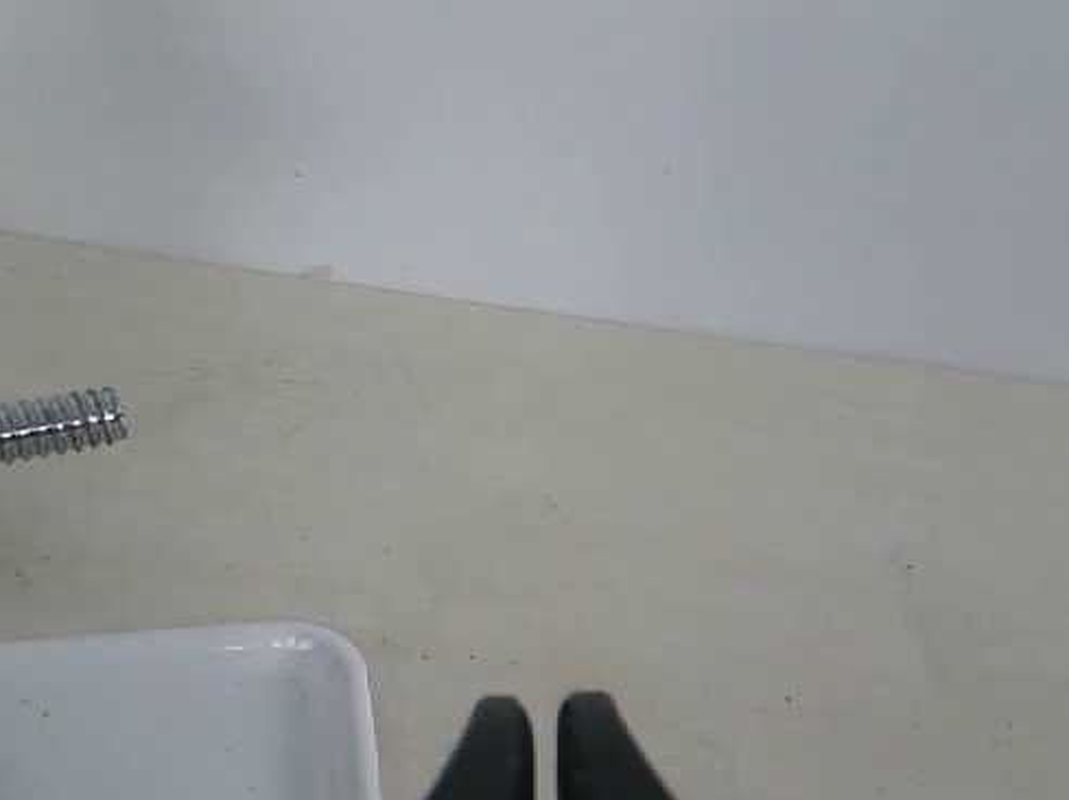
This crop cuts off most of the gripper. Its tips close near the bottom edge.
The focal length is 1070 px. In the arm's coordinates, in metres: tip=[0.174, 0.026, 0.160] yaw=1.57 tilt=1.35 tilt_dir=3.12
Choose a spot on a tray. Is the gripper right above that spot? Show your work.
Tray: pixel (143, 787)
Going straight down, the gripper lands: below the picture
Offset right in the picture ≈ -0.108 m
Offset up in the picture ≈ 0.150 m
Picture right, in the arm's axes = (cos(yaw), sin(yaw)) = (cos(1.57), sin(1.57)) = (0.001, 1.000)
Picture up, in the arm's axes = (-sin(yaw), cos(yaw)) = (-1.000, 0.001)
Move = offset right × picture right + offset up × picture up = -0.108 × (0.001, 1.000) + 0.150 × (-1.000, 0.001) = (-0.150, -0.108) m
Target = tip + move = (0.174, 0.026) + (-0.150, -0.108) = (0.024, -0.082) m
Length of the move = √((-0.150)² + (-0.108)²) = 0.185 m
Lined up (within 0.02 m)? 0.185 ≥ 0.02, so no
